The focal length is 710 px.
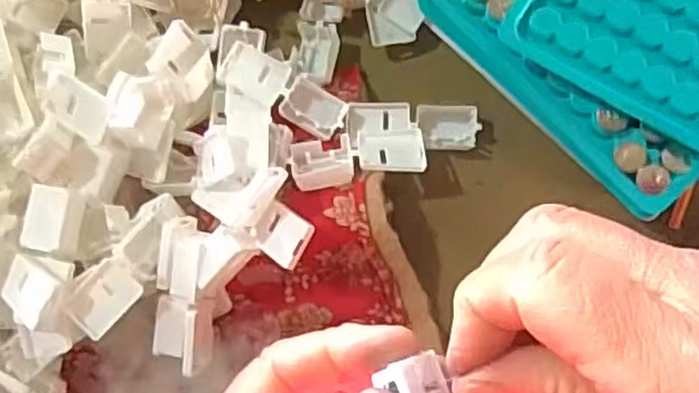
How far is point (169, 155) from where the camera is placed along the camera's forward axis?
0.970 feet

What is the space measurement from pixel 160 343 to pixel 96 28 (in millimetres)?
133

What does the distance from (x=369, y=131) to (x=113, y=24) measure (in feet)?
0.388

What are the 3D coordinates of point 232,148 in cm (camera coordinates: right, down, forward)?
(-4.6, -1.9, 27.4)

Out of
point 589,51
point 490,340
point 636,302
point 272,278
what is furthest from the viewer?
point 272,278

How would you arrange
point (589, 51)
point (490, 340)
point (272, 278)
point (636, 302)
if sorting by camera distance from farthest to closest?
point (272, 278), point (589, 51), point (490, 340), point (636, 302)

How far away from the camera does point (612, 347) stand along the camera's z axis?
16.5 cm

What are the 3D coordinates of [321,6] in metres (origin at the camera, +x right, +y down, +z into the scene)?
(-0.013, -0.085, 0.312)

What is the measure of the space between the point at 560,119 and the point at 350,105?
8.6cm

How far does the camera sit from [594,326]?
16.7 centimetres

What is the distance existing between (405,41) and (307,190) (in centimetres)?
8.0

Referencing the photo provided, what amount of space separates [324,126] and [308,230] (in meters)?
0.053

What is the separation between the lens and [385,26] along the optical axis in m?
0.307

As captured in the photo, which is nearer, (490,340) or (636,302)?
(636,302)

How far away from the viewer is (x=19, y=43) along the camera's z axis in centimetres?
29.0

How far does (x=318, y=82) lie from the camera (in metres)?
0.302

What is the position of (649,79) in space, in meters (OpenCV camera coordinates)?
(0.110, -0.043, 0.261)

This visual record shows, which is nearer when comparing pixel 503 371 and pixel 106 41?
pixel 503 371

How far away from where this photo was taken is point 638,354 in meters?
0.162

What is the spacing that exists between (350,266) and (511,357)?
102 millimetres

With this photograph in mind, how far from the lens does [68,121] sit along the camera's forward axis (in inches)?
10.75

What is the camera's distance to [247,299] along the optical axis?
29.4 centimetres
